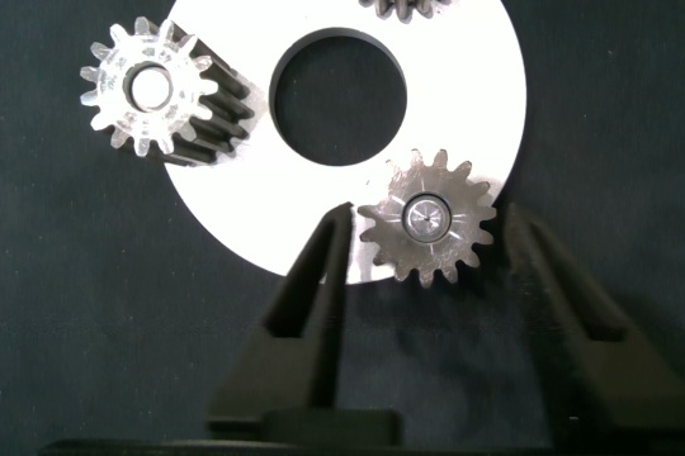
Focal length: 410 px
1. Find which of the white carrier disc and the carrier pin lies farther from the camera.
The white carrier disc is the more distant one.
2. Teleop here, how wide is the carrier pin so I can set the jaws? A rough figure will do.
I'd put it at 15 millimeters.
